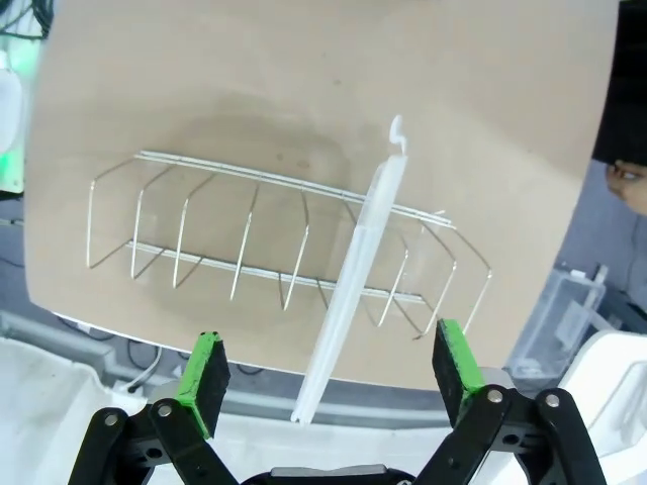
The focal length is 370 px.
Looking at the spot at pixel (113, 31) and the spot at pixel (275, 424), what sits nearer the lens is the spot at pixel (113, 31).
The direct distance between the spot at pixel (403, 127) and the spot at pixel (113, 31) works out to eleven inches.
The estimated depth of the spot at pixel (403, 127) from the camera is twelve inches.
Between the spot at pixel (147, 317) and the spot at pixel (17, 270), the nearer to the camera turns out to be the spot at pixel (147, 317).
The vector from the spot at pixel (275, 424) to the spot at pixel (147, 317) has a length of fifty-two inches.
Seen from the camera, the spot at pixel (189, 267) lies at a depth of thirteen inches.
The spot at pixel (145, 391) appears at a camera distance of fifty-four inches.
